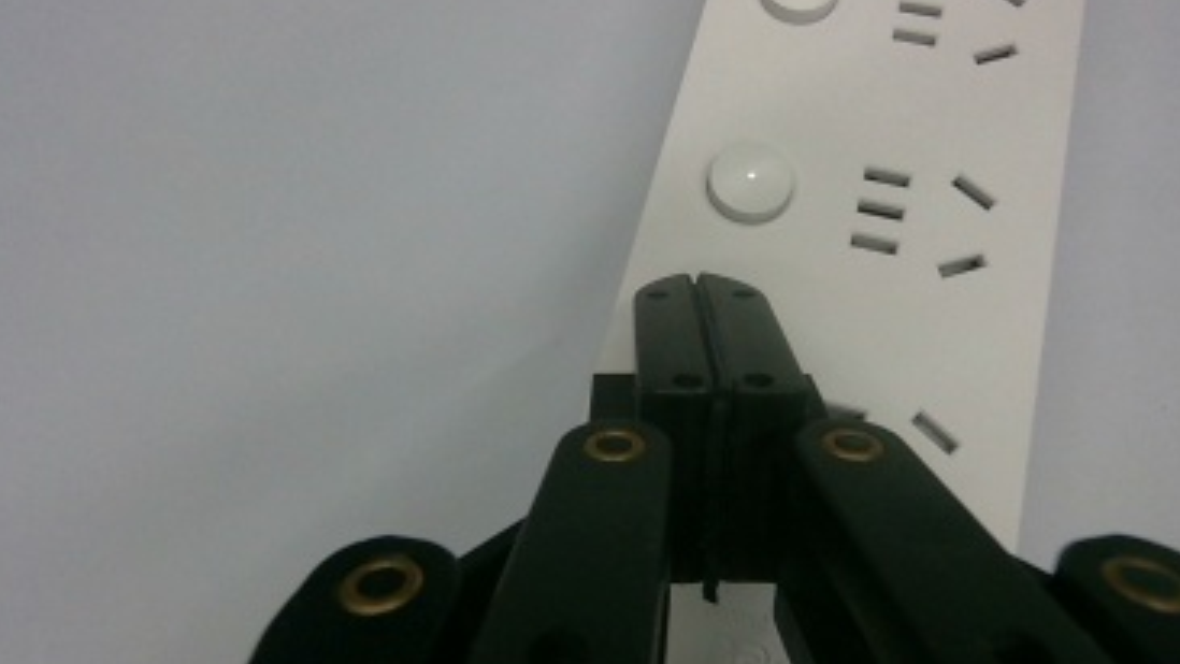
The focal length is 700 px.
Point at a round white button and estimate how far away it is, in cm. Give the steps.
Location: (752, 182)
Endpoints: (707, 185), (791, 185)
Size in the image = 791 - 707 = 84 px
Real size ≈ 1.4 cm
Distance from the camera = focal length * real size / size in the image = 700 * 1.4 / 84 = 11.7 cm
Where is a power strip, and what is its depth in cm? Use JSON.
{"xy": [881, 191], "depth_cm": 11.8}
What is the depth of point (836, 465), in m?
0.07
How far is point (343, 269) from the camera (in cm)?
15.6
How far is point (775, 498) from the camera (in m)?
0.08
